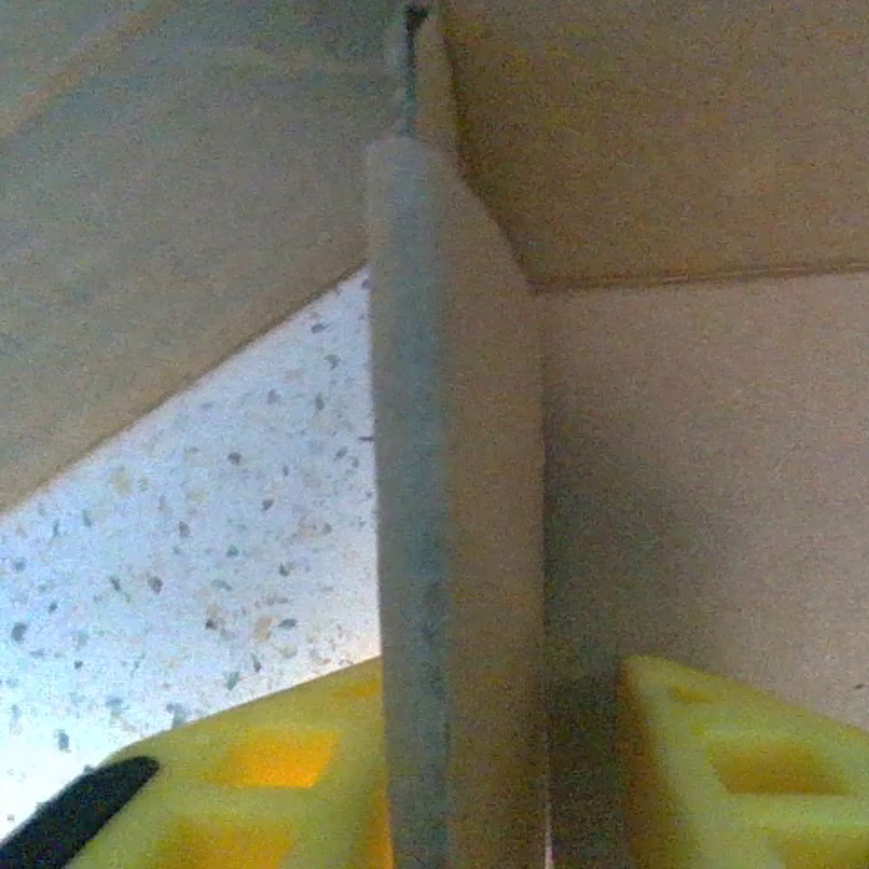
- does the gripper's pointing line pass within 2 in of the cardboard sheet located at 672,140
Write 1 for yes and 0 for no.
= 0
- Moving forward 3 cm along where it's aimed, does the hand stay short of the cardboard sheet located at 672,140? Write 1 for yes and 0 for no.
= 0
